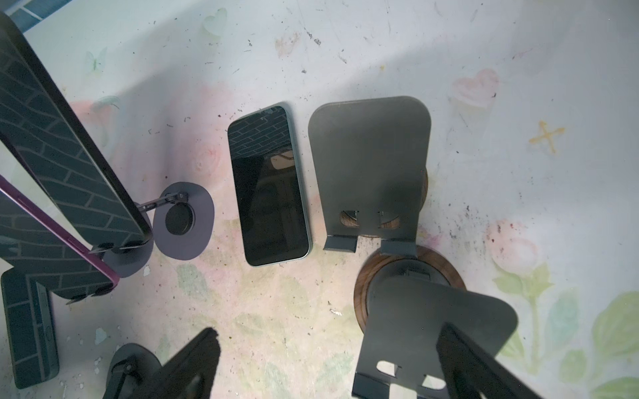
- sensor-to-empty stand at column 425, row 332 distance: 12.2 centimeters
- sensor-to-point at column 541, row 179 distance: 18.4 centimeters
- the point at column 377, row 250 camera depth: 20.8 centimeters
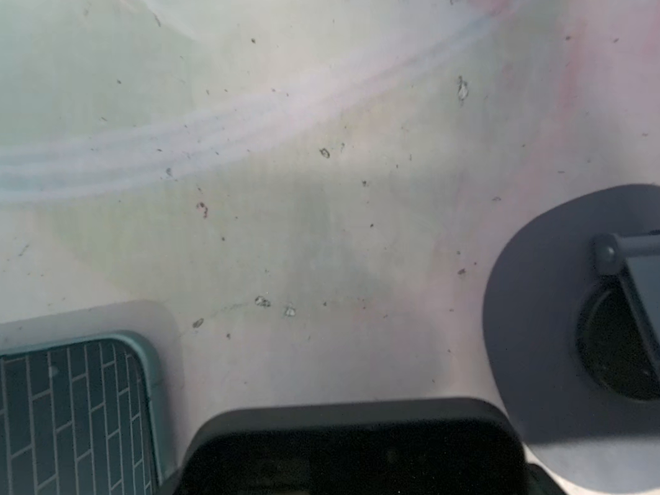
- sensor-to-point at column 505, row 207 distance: 12.7 centimeters
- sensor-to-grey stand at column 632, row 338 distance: 11.3 centimeters
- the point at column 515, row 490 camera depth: 7.7 centimeters
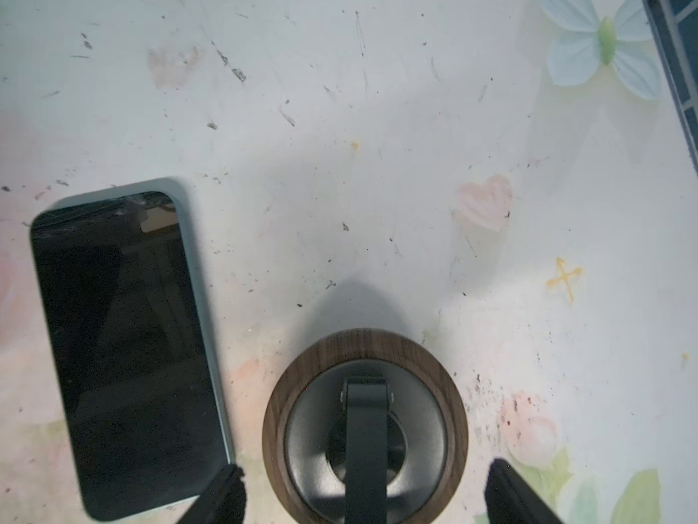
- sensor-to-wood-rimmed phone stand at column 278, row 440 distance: 14.3 centimeters
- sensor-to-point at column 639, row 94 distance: 23.2 centimeters
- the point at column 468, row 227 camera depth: 20.8 centimeters
